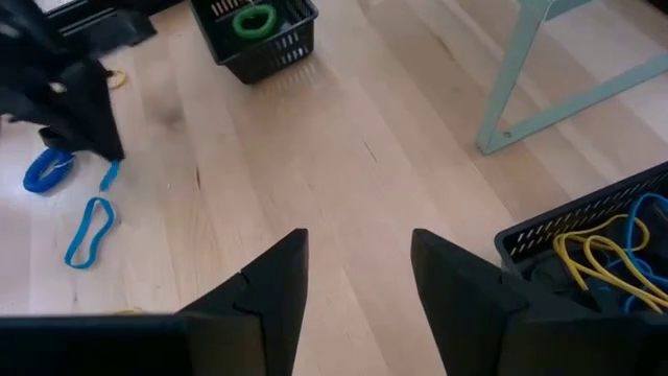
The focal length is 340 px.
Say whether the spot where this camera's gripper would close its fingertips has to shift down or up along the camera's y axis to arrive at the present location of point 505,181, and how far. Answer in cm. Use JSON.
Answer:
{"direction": "up", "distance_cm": 2.3}

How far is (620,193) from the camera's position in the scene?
0.223 meters

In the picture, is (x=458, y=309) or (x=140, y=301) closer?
(x=458, y=309)

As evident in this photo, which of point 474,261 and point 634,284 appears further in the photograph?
point 634,284

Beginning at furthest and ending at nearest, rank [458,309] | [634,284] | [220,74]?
[220,74] → [634,284] → [458,309]

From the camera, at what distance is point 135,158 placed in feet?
1.206

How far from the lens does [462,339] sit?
2.96 inches

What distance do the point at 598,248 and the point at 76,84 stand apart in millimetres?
421

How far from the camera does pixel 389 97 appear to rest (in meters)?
0.342

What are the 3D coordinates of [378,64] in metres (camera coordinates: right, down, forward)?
(0.049, -0.130, 0.363)

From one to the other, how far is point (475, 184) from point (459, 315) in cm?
23.5

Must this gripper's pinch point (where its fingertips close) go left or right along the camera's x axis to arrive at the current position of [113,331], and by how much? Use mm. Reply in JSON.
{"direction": "left", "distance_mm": 33}

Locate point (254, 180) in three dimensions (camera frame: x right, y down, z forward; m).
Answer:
(-0.076, -0.006, 0.329)

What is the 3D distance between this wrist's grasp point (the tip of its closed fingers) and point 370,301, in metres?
0.173

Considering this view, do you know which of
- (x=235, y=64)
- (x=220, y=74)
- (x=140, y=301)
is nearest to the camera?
(x=140, y=301)

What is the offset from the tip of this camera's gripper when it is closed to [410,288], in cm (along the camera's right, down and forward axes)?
(5.0, 6.1, 15.4)

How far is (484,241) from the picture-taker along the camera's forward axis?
0.880ft

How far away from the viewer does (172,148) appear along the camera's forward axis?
1.191ft

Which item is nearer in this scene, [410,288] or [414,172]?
[410,288]

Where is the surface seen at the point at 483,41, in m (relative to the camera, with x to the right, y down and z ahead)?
(0.157, -0.151, 0.351)

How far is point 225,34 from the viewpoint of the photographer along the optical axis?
16.37 inches

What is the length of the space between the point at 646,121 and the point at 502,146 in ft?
0.390

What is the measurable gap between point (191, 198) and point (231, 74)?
0.156 metres

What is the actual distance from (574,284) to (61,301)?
430 millimetres

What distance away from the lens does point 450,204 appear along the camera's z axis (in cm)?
28.6

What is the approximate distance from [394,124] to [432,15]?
151mm

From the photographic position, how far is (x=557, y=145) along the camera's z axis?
290 millimetres
